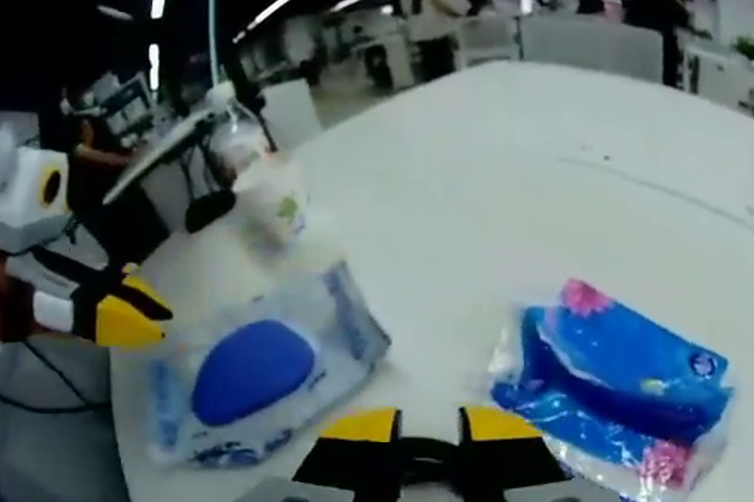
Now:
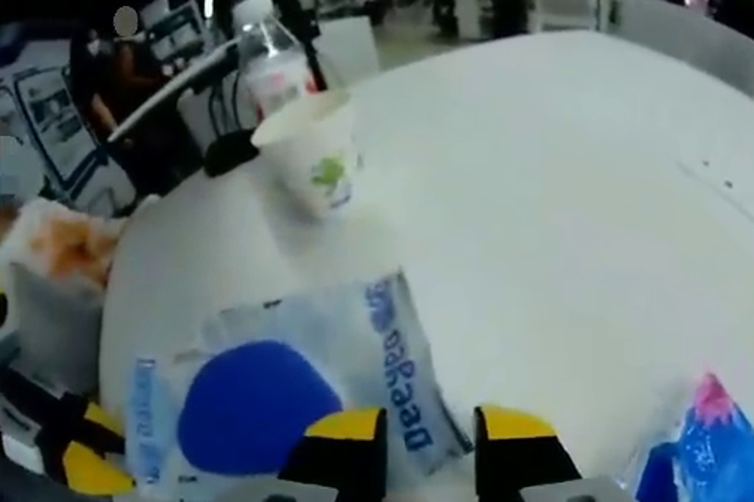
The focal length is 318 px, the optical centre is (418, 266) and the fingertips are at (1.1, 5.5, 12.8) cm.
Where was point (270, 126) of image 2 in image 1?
[243, 179]
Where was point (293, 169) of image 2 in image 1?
[263, 206]
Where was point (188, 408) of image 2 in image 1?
[200, 382]
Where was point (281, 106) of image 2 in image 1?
[248, 166]
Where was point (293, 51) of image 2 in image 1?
[251, 124]
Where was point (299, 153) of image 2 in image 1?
[265, 193]
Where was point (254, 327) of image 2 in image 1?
[246, 315]
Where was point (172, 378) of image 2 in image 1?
[183, 367]
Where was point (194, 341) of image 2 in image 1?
[200, 339]
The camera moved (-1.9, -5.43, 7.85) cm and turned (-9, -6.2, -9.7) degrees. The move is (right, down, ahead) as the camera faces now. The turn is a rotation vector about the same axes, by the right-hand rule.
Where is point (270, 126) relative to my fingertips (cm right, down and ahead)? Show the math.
Match in image 1: (243, 179)
Lens distortion: too large to triangulate
Estimated depth: about 19.0 cm
Right of the camera: about -10.4 cm
Down from the camera: about -9.9 cm
Offset = (right, down, depth) - fingertips = (-10.4, -9.9, 19.0) - (1.1, 5.5, 12.8) = (-11.5, -15.4, 6.2) cm
Is that point where the fingertips would close? no
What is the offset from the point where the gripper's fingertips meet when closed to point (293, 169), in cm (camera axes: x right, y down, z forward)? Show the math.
Match in image 1: (263, 206)
Lens distortion: too large to triangulate
Estimated depth: about 18.1 cm
Right of the camera: about -7.8 cm
Down from the camera: about -6.1 cm
Offset = (right, down, depth) - fingertips = (-7.8, -6.1, 18.1) - (1.1, 5.5, 12.8) = (-8.9, -11.6, 5.3) cm
Is that point where the fingertips would close? no
